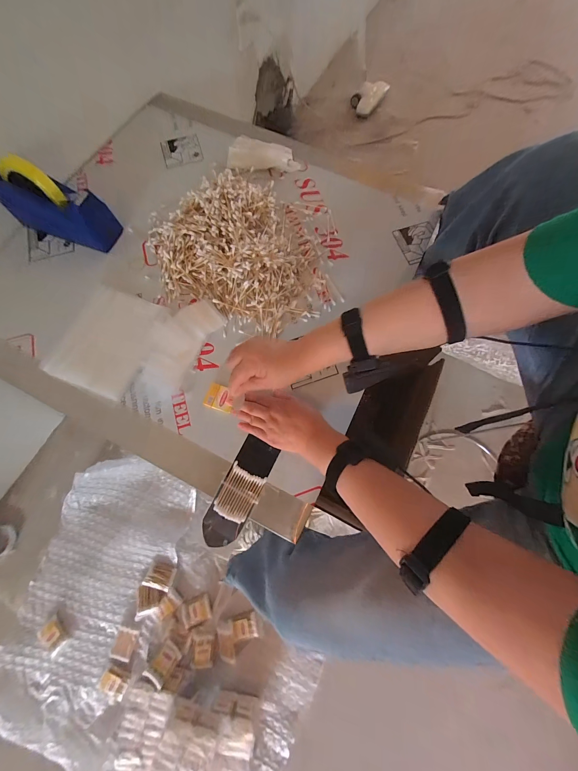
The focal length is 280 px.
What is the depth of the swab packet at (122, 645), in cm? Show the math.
Edge pixels: (130, 628), (119, 661)
True size ≈ 9.3 cm
Size in the image = √((130 - 119)² + (661 - 628)²) = 35 px
Depth = focal length × true size / size in the image = 280 × 9.3 / 35 = 74.4 cm
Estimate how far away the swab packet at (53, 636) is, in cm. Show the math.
Edge pixels: (41, 645), (63, 622)
True size ≈ 8.3 cm
Size in the image = √((63 - 41)² + (645 - 622)²) = 32 px
Depth = focal length × true size / size in the image = 280 × 8.3 / 32 = 72.6 cm
